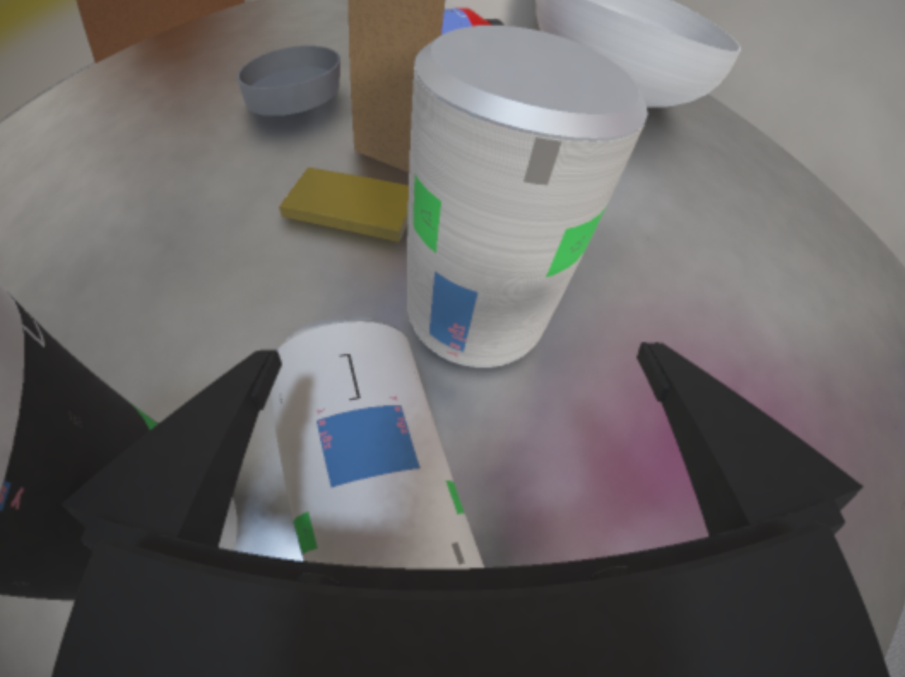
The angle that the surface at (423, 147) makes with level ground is 90 deg.
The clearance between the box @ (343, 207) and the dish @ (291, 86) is 0.085 metres.
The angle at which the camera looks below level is 60 deg.
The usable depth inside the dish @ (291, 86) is 0.020 metres.
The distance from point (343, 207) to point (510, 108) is 0.151 metres.
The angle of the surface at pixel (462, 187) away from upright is 0 deg.
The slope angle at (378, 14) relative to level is 90 deg.
